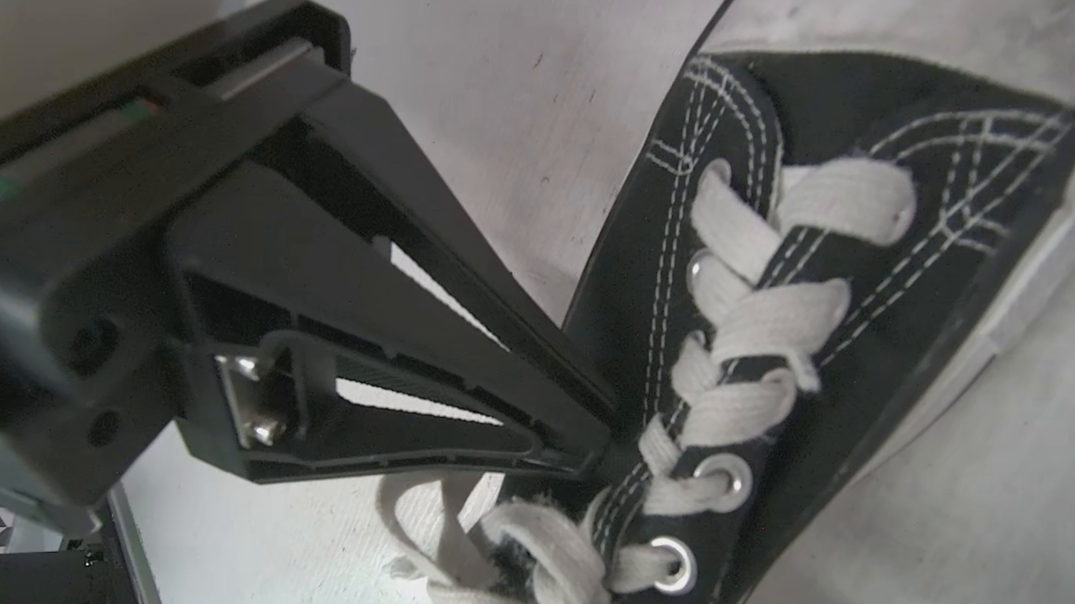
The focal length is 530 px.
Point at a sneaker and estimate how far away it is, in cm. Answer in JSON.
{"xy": [854, 214], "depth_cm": 8.5}
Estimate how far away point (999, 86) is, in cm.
8.0
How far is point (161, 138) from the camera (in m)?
0.081
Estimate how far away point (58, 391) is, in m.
0.076
